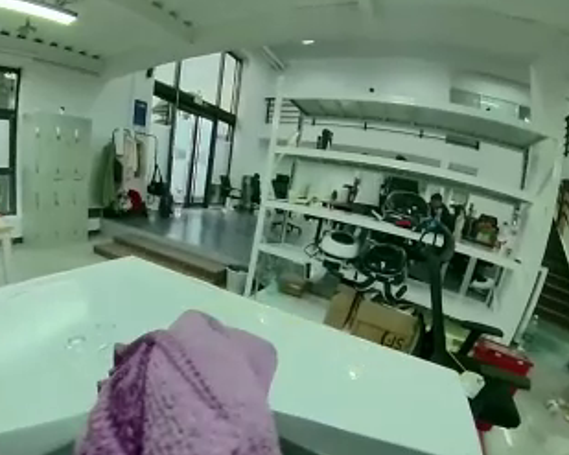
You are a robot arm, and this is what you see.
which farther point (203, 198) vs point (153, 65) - point (203, 198)
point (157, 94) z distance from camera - 4.87 m
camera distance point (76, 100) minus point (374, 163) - 1.27 m
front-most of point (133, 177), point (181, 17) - point (181, 17)
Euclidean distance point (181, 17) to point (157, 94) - 2.70 m
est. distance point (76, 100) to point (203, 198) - 3.83 m
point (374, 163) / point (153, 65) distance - 3.06 m
